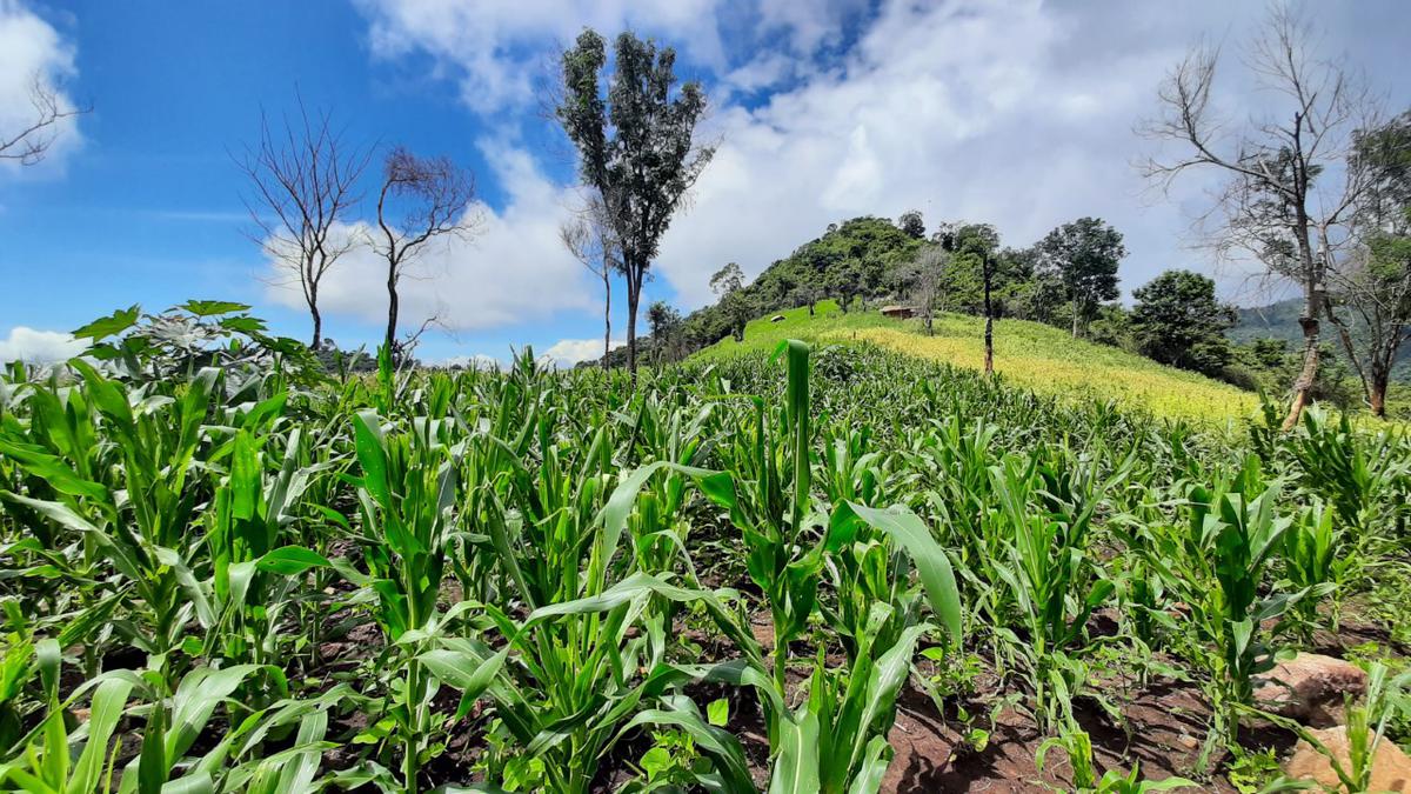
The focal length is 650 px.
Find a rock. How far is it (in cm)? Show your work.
Position in the image: (1310, 688)
Opposite edges: (1255, 695), (1366, 681)
Size in pixels = √((1366 − 1255)² + (695 − 681)²) = 112 px
Physical size ≈ 30.0 cm
Distance = focal length × physical size / size in pixels = 650 × 30.0 / 112 = 174.1 cm
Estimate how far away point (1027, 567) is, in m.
1.74
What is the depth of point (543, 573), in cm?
159.4
